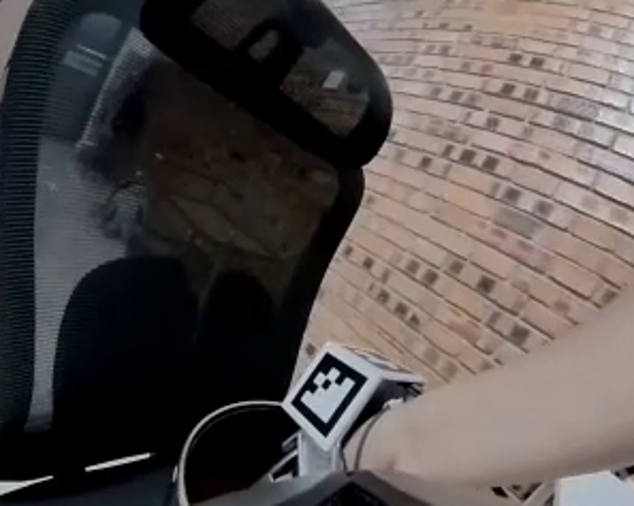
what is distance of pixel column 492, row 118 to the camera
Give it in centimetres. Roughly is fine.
Around 85 centimetres.
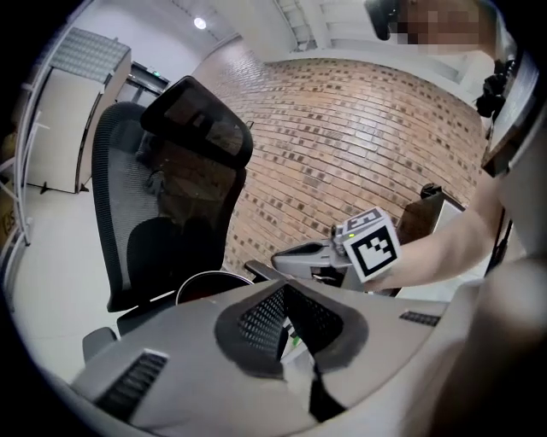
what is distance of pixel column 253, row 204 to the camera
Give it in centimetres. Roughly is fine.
Around 100 centimetres.
